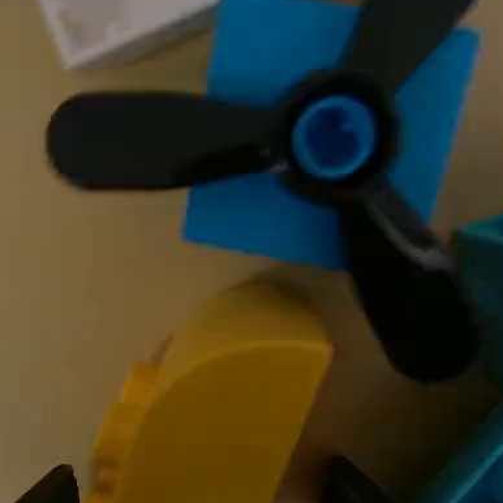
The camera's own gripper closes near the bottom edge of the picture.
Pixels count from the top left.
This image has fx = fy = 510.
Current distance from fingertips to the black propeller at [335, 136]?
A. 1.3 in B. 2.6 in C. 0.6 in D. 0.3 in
B
